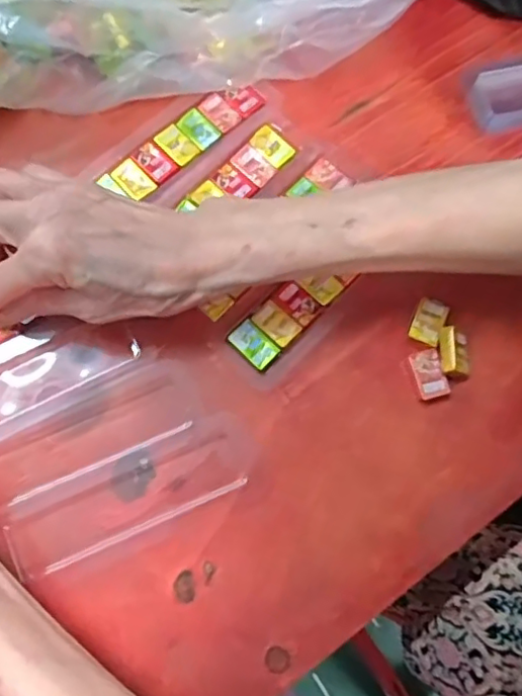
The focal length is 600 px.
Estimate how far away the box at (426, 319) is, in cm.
33.5
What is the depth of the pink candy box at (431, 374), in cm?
32.7
